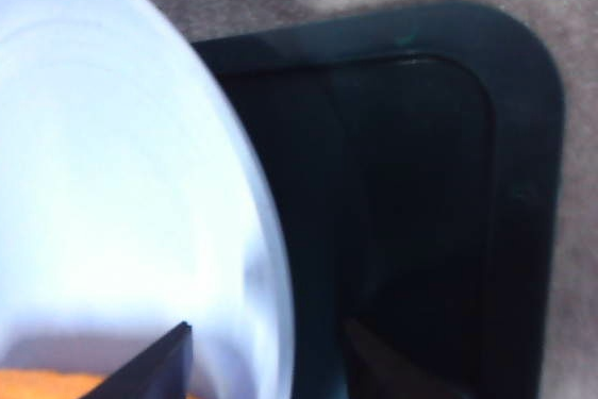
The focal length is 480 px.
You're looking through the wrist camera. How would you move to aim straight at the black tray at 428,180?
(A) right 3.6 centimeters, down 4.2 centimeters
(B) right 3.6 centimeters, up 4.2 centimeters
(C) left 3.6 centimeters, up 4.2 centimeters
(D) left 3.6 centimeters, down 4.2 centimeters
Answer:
B
